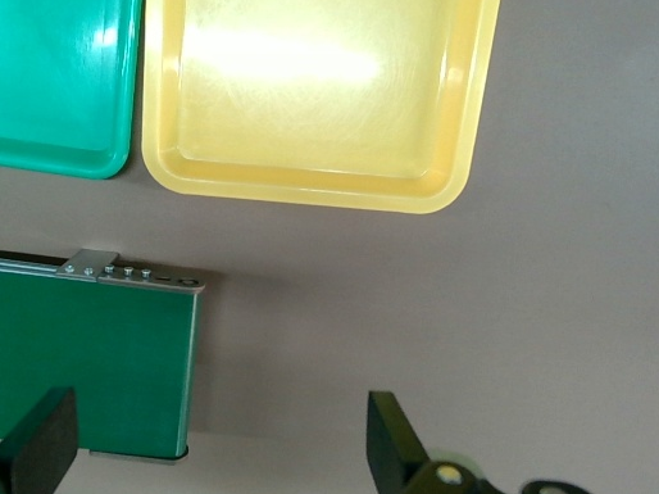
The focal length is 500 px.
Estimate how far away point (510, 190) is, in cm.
43.0
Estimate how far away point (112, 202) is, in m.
0.44
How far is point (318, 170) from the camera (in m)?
0.43
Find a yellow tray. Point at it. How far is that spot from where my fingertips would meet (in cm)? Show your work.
Where the fingertips would meet: pixel (226, 403), depth ~ 16.4 cm
Yellow tray: pixel (317, 41), depth ~ 40.2 cm
Ahead = object depth - fingertip depth = 40.2 - 16.4 = 23.8 cm
Right of the fingertips ~ 5.8 cm
Down from the fingertips ~ -20.7 cm
Total distance = sqrt(ahead**2 + right**2 + down**2) = sqrt(23.8**2 + 5.8**2 + (-20.7)**2) = 32.1 cm
